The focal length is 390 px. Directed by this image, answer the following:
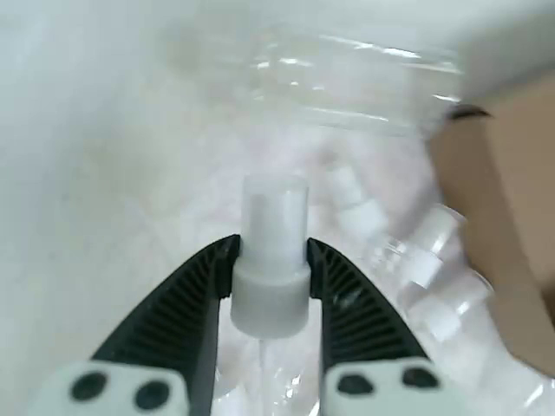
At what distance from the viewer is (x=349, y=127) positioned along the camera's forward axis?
0.203 meters

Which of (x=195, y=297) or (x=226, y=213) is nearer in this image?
(x=195, y=297)

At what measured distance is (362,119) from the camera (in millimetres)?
203

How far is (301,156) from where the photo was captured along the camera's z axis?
0.654ft

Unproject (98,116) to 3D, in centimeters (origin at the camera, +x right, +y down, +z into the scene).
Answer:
(-8.4, -4.2, 17.8)

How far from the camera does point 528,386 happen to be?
23.5cm

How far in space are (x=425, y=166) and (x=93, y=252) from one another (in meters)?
0.175

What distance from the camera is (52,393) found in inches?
2.78

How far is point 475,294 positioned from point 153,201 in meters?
0.177

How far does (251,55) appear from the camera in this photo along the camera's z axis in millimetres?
189

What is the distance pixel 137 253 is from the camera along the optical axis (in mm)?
189

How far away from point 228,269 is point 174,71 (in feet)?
0.349

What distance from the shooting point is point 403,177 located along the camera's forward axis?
0.212 m

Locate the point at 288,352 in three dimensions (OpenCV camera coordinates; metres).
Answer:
(0.002, 0.076, 0.208)

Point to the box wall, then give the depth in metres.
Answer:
[511,225], 0.187 metres

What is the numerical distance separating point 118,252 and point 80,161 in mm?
45

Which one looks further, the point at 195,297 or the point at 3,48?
the point at 3,48

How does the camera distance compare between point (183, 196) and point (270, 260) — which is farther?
point (183, 196)
